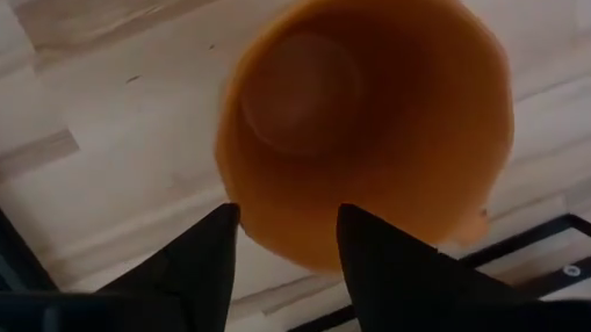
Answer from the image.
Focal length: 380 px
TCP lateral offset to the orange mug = 1.7 in to the right
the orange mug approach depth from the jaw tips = 3.4 in
